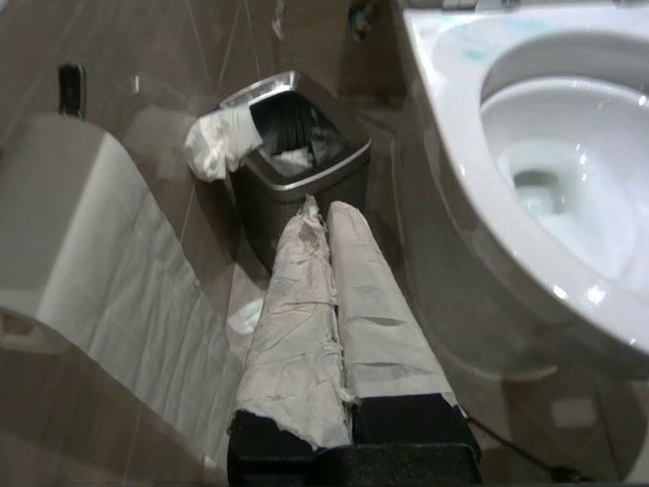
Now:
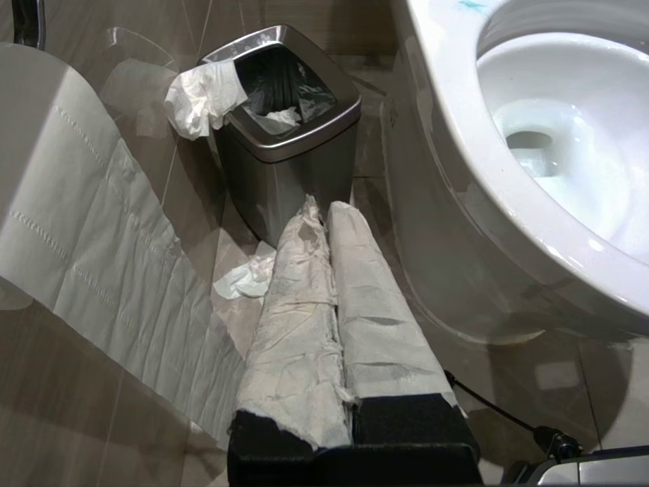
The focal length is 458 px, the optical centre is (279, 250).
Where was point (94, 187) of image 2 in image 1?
[125, 239]
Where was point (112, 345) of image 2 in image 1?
[138, 385]
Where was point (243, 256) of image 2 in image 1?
[257, 291]
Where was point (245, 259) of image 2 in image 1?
[259, 294]
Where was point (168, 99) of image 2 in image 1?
[188, 143]
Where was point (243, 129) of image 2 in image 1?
[257, 170]
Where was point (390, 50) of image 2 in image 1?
[399, 91]
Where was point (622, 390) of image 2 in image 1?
[642, 429]
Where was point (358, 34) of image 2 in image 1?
[368, 76]
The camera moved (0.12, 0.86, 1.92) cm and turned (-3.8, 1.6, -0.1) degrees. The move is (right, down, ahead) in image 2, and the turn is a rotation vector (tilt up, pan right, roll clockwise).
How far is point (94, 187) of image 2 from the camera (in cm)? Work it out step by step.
In image 1: (125, 239)
Lens distortion: small
With the camera's turn undone = (125, 239) rotated by (3.8, -1.6, 0.1) degrees = (110, 208)
Parallax in y = 208 - 187 = 21 px
Pixels from centre = 208 - 250 = -42 px
Depth = (focal length · move down - pixels from centre · move ahead) / parallax = (458 · 0.86 - (-42) · 1.92) / 21 = (393.88 - (-80.64)) / 21 = 474.52 / 21 = 22.6 cm
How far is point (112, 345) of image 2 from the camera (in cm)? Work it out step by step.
In image 1: (138, 385)
Lens distortion: small
With the camera's turn undone = (138, 385) rotated by (3.8, -1.6, 0.1) degrees = (126, 353)
Parallax in x = 126 - 112 = 14 px
Pixels from centre = 126 - 279 = -153 px
Depth = (focal length · move right - pixels from centre · move ahead) / parallax = (458 · 0.12 - (-153) · 1.92) / 14 = (54.96 - (-293.76)) / 14 = 348.72 / 14 = 24.9 cm
